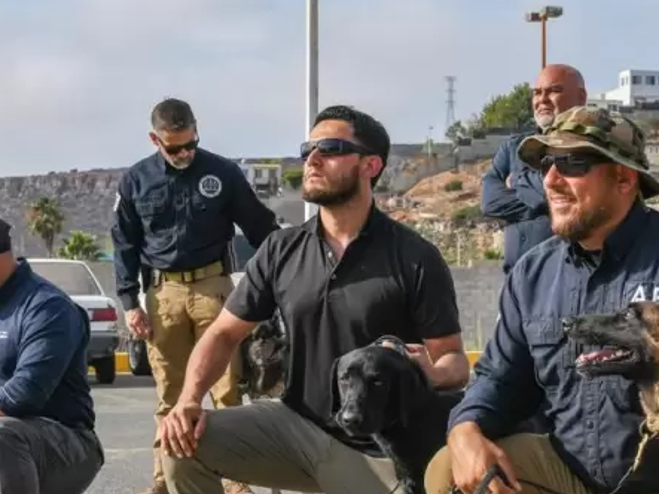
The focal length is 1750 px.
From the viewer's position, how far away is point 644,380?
479cm

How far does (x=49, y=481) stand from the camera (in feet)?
23.2

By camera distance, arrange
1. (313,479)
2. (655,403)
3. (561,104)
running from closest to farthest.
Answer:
(655,403) → (313,479) → (561,104)

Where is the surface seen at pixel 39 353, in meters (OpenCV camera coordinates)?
(-1.18, 0.43, 7.03)

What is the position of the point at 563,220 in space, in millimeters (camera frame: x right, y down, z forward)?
(688, -76, 5193)

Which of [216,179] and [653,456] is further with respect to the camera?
[216,179]

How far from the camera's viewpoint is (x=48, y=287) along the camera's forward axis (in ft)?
24.2

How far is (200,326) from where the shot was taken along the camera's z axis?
1002 centimetres

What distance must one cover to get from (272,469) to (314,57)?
18.2 metres

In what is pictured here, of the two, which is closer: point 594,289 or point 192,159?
point 594,289

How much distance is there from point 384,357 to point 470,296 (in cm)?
3927

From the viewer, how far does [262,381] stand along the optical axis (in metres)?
10.4

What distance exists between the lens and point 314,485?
6.55 m

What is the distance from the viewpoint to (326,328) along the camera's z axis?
648 cm

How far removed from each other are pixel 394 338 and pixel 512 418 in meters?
0.93

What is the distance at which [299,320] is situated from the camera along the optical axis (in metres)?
6.54

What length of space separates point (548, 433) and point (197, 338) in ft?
15.6

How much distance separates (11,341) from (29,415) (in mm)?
321

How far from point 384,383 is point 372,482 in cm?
56

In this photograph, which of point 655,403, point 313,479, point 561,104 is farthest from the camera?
point 561,104

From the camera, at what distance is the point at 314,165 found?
6.45 metres

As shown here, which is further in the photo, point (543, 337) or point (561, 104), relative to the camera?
point (561, 104)

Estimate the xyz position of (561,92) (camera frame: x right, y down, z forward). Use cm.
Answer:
(117, -78, 894)
